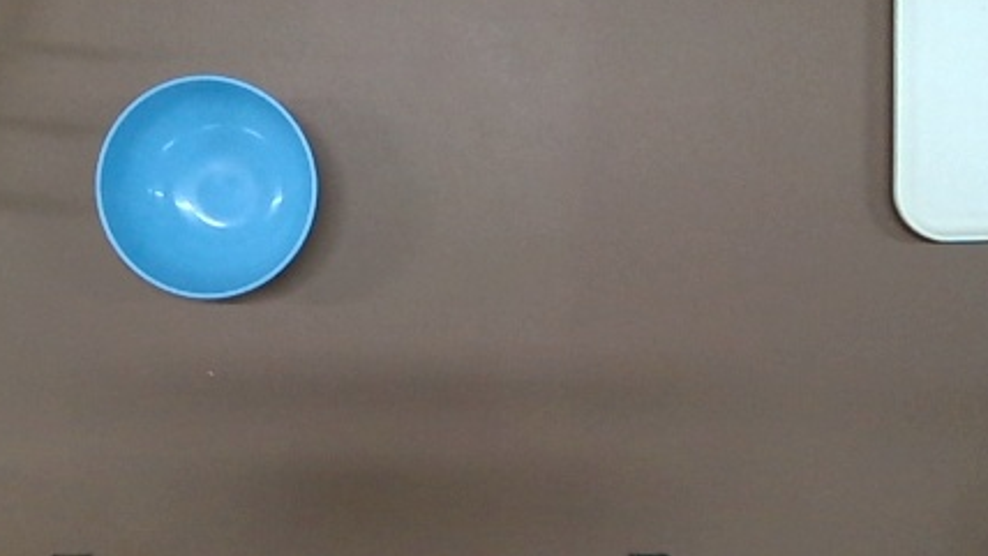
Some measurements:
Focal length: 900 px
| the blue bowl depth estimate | 573 mm |
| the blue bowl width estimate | 135 mm |
